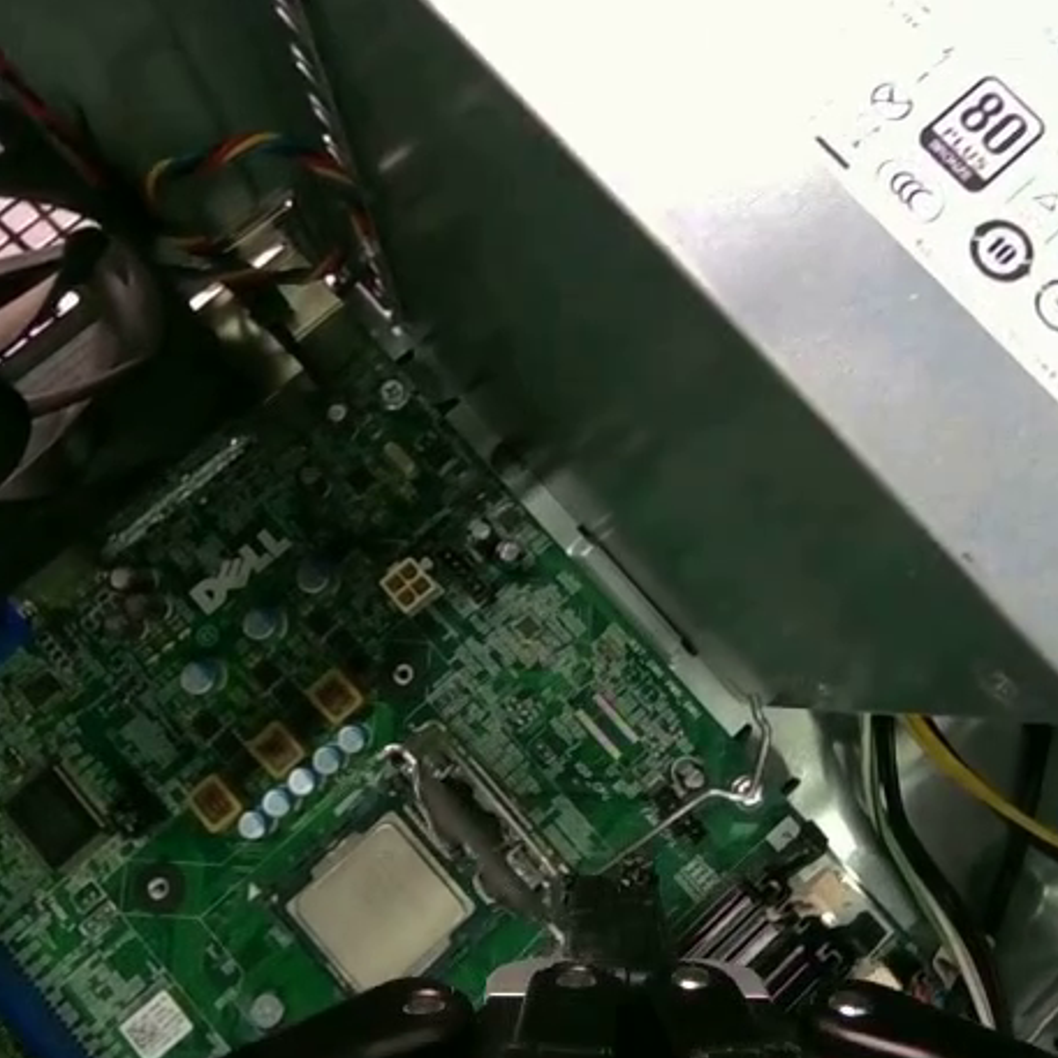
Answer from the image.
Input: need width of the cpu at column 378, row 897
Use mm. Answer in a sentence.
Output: The width across the cpu at column 378, row 897 works out to 33 millimetres.
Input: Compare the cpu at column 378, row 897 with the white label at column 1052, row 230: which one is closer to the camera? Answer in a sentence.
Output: Of the cpu at column 378, row 897 and the white label at column 1052, row 230, the one in front from the camera's view is the white label.
